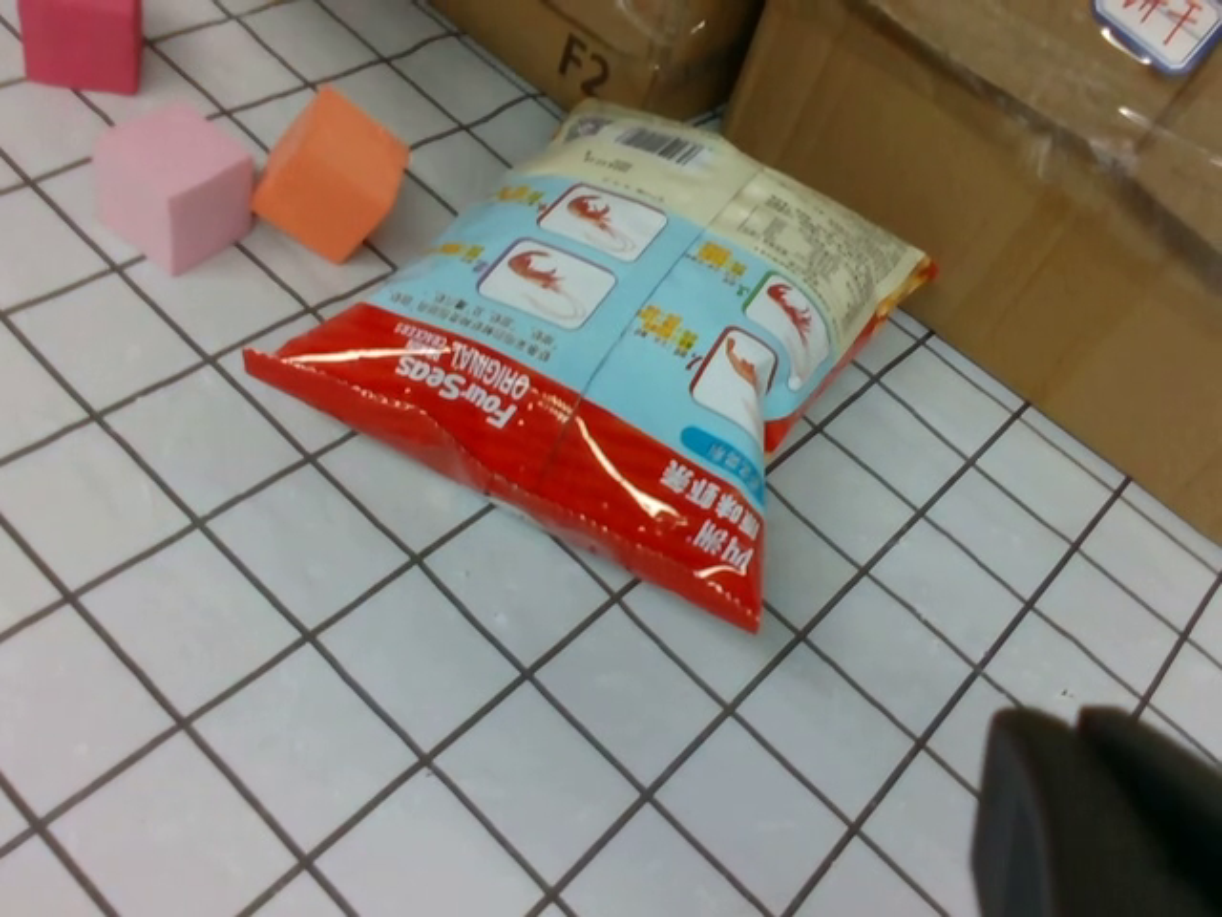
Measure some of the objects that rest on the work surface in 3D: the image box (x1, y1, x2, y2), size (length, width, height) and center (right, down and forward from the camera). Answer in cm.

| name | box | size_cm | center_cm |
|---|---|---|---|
| shrimp cracker bag | [246, 101, 934, 632] | [18.3, 15.3, 6.6] | [0.7, -4.6, 38.6] |
| pink cube | [94, 103, 254, 275] | [3.8, 3.8, 3.4] | [-14.3, -8.5, 38.2] |

